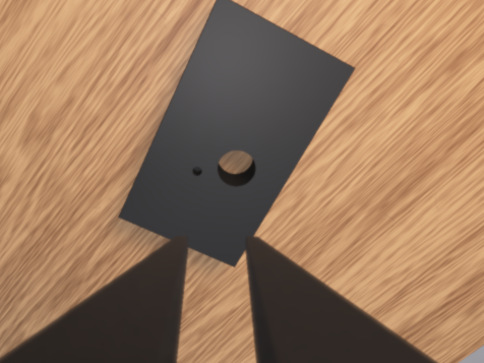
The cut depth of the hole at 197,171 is 0.7 cm.
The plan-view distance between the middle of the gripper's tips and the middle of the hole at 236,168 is 1.9 cm.
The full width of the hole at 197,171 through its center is 0.5 cm.
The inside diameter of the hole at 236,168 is 2.1 cm.
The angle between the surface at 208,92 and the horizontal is 0 degrees.
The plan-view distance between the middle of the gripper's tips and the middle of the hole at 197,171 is 2.1 cm.
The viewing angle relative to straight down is 22 degrees.
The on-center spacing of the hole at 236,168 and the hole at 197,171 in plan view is 2.2 cm.
